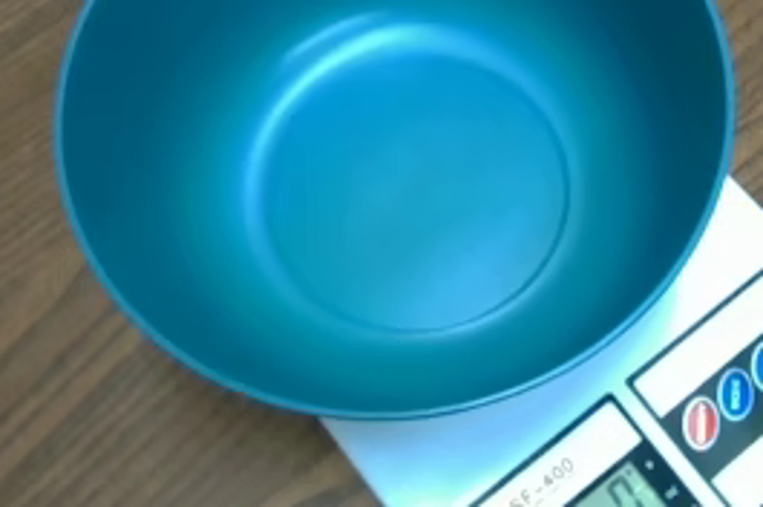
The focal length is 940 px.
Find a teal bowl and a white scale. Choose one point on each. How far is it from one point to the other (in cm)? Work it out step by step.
Teal bowl: pixel (395, 108), depth ≈ 30.1 cm
White scale: pixel (583, 496), depth ≈ 27.6 cm
Difference across the image ≈ 13.2 cm
Depth difference = 30.1 - 27.6 = 2.5 cm
Distance = √(difference across the image² + depth difference²) = √(13.2² + 2.5²) = 13.4 cm
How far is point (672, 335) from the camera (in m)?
0.291
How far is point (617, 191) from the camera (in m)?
0.282
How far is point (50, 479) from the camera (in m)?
0.296
